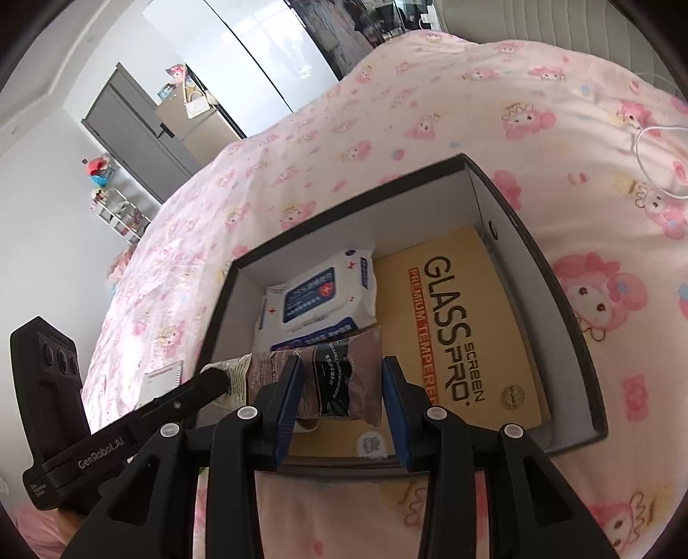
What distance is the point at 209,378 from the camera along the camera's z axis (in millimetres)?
149

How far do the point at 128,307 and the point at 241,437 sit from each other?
3.179 ft

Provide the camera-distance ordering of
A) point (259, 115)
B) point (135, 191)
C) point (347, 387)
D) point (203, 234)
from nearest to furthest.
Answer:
point (347, 387) → point (203, 234) → point (259, 115) → point (135, 191)

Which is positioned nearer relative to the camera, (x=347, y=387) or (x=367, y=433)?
(x=347, y=387)

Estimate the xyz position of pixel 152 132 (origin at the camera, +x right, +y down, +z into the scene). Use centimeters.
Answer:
(-187.8, -162.1, 177.9)

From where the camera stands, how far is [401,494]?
6.76 inches

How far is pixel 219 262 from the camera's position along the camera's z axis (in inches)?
20.38

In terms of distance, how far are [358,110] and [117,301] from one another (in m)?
1.23

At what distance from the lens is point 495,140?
0.874ft

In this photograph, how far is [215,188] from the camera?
0.82 metres

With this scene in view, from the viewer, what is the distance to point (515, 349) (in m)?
0.17

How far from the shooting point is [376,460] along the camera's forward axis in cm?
17.6

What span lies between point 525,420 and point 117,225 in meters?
3.04

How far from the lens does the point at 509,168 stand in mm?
237

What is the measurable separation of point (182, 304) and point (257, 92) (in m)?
1.66

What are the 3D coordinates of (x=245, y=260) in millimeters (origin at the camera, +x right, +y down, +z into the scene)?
(-119, -42, 316)

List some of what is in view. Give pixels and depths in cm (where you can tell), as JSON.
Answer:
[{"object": "box", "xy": [551, 275], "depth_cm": 10.8}, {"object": "yellow GLASS PRO package", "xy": [456, 327]}, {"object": "white cable", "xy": [636, 150]}]

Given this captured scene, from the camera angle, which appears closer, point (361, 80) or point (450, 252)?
point (450, 252)
